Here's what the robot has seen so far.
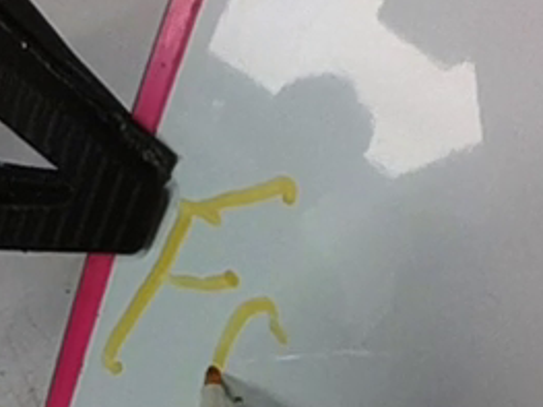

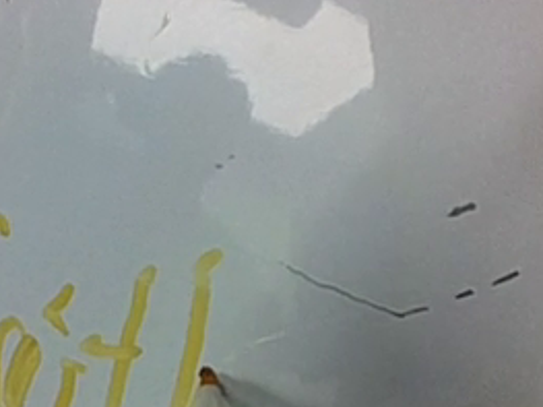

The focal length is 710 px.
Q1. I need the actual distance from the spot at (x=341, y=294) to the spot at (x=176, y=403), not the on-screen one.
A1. ~4.0 cm

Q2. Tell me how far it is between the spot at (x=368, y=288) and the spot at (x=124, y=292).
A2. ~4.4 cm

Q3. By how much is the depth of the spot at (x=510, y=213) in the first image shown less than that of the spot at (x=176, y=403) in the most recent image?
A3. 2.8 cm

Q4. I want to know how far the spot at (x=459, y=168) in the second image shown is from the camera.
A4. ~10.9 cm

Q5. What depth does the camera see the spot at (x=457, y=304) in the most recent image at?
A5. ~11.4 cm

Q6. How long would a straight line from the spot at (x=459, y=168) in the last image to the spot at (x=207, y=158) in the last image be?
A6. ~4.0 cm

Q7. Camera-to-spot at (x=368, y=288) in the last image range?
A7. ~11.7 cm

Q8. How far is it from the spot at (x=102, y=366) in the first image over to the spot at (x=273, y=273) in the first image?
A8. ~4.3 cm

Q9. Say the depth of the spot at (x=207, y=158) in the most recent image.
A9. ~11.6 cm

